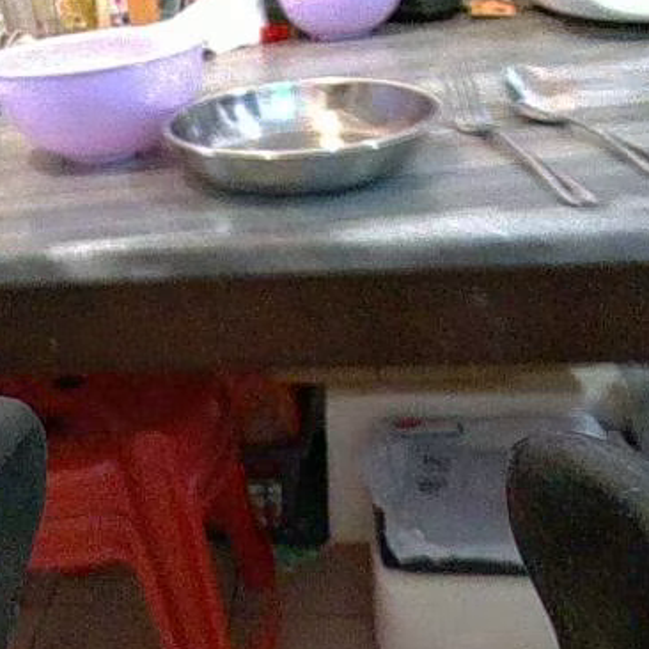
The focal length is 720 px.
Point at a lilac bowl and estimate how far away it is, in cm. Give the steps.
Pixel: (94, 96)
Edges: (6, 112), (201, 79)
Size in the image = sqrt((201 - 6)^2 + (112 - 79)^2) = 198 px
True size: about 12.0 cm
Distance from the camera = focal length * true size / size in the image = 720 * 12.0 / 198 = 43.6 cm
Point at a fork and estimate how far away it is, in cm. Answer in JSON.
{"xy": [472, 119], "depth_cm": 47.9}
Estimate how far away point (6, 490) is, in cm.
8.4
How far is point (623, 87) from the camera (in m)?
0.523
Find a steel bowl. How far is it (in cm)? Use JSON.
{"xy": [382, 117], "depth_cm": 43.8}
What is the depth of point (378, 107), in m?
0.442
